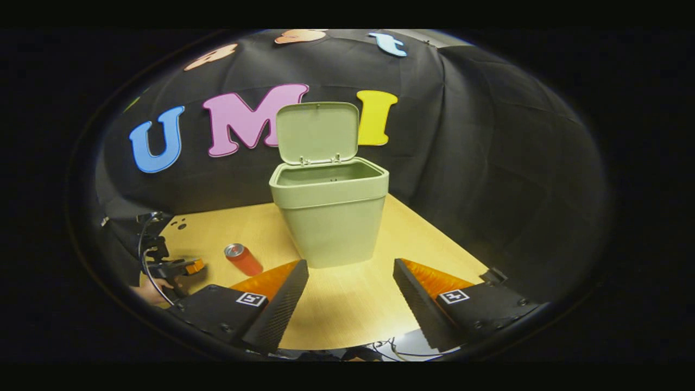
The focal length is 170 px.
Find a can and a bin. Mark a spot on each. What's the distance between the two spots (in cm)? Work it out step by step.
Can: at (242, 259), depth ≈ 32.2 cm
Bin: at (330, 214), depth ≈ 30.4 cm
Gap across the image ≈ 24.6 cm
Depth gap = 32.2 - 30.4 = 1.8 cm
Distance = √(gap across the image² + depth gap²) = √(24.6² + 1.8²) = 24.7 cm
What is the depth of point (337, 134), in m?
0.421
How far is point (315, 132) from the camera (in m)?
0.401
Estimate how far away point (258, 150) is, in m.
0.548
